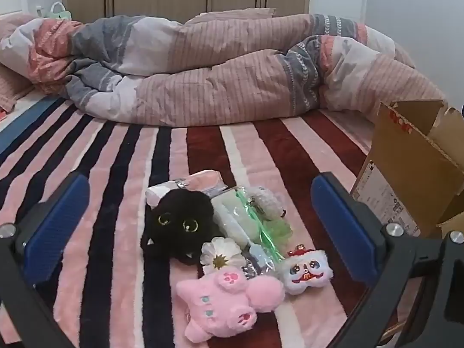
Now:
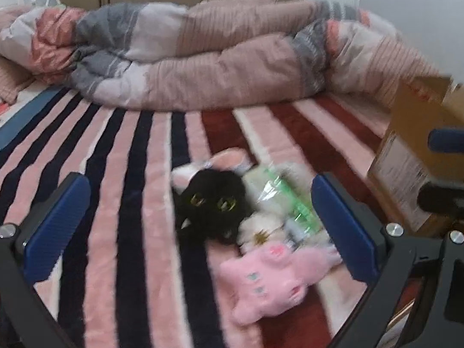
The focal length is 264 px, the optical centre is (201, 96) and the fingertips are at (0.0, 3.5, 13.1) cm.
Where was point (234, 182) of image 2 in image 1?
[204, 203]
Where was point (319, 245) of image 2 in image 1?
[281, 273]
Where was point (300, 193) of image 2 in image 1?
[269, 218]
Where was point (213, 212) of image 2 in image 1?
[177, 232]
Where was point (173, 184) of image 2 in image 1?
[147, 201]
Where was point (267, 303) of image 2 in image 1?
[216, 325]
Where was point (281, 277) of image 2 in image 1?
[232, 303]
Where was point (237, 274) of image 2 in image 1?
[191, 295]
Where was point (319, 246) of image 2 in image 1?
[279, 275]
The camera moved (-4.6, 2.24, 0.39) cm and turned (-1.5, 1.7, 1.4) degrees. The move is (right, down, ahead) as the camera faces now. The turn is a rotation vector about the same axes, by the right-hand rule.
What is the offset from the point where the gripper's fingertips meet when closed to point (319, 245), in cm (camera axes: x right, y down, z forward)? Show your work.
In image 1: (281, 273)
Lens distortion: too large to triangulate
Depth ≈ 24.9 cm
Right of the camera ≈ 13.8 cm
Down from the camera ≈ 17.3 cm
From the fingertips = (right, down, depth) - fingertips = (13.8, 17.3, 24.9) - (0.0, 3.5, 13.1) = (13.8, 13.8, 11.8) cm
If I closed now, would that point be between the fingertips? no
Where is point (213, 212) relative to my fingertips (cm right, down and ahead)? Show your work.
In image 1: (177, 232)
Lens distortion: too large to triangulate
Depth ≈ 27.1 cm
Right of the camera ≈ 1.3 cm
Down from the camera ≈ 12.7 cm
From the fingertips = (right, down, depth) - fingertips = (1.3, 12.7, 27.1) - (0.0, 3.5, 13.1) = (1.3, 9.2, 14.0) cm
If I closed now, would that point be between the fingertips? no
